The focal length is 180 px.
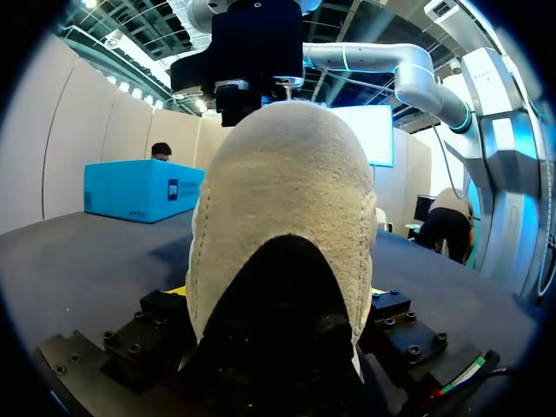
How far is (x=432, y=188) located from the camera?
7.204ft

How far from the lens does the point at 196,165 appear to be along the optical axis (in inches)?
99.17

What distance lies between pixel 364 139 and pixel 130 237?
191.4cm

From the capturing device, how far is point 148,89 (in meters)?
3.557

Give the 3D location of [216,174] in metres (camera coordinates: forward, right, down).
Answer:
(0.062, -0.021, -0.014)

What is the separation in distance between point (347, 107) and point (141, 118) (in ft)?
8.227

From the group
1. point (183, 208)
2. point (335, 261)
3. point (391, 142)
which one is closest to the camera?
point (335, 261)

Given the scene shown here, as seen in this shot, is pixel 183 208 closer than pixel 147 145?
Yes

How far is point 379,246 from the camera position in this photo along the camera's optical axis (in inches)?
13.45

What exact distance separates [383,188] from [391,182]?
174 mm

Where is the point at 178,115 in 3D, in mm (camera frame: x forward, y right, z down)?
(2131, -1430, -1422)

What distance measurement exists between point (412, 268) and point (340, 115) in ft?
6.366

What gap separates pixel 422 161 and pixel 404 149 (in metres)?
0.509

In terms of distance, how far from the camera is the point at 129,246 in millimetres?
204

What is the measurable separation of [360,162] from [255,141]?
1.54 inches

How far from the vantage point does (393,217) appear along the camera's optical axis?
6.952ft

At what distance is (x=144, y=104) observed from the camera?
1603 mm

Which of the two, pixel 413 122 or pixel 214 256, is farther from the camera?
pixel 413 122

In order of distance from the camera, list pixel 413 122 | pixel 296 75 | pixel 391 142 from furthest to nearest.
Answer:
pixel 413 122 > pixel 391 142 > pixel 296 75

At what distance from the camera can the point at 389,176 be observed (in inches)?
79.72

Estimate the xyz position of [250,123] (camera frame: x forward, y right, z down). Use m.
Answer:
(0.062, -0.010, -0.033)

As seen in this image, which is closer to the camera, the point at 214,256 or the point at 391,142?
the point at 214,256

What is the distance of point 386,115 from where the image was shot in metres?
1.387
